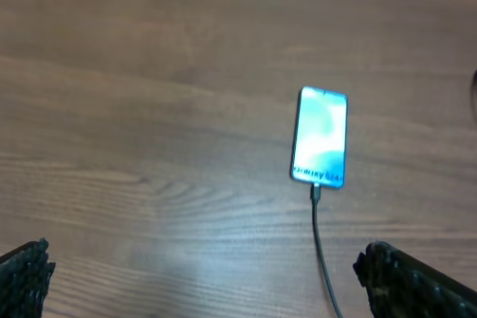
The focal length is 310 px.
Q1. Tell me the gap between the fingertips and the phone at [321, 127].
(1) 9.9 centimetres (2) 20.4 centimetres (3) 42.2 centimetres (4) 4.8 centimetres
A1. (3)

